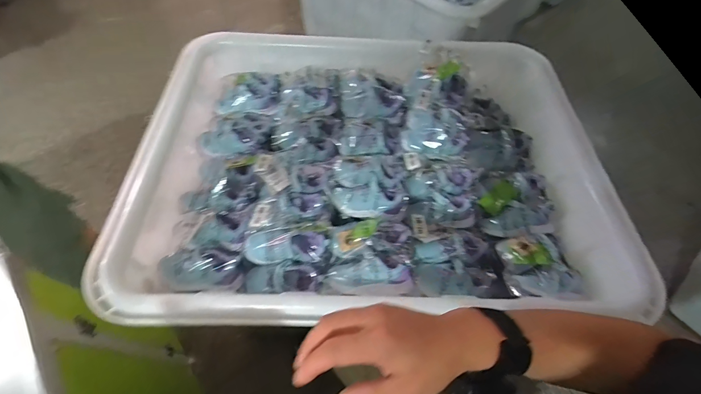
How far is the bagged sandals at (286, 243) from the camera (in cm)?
63.4
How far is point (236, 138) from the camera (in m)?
0.780
